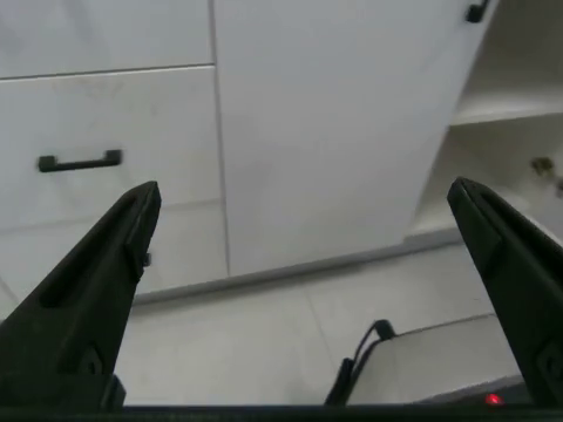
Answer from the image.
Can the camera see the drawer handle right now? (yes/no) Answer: yes
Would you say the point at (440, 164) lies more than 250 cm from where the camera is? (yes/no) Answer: no
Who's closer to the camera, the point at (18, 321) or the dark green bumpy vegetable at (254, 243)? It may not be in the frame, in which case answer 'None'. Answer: None
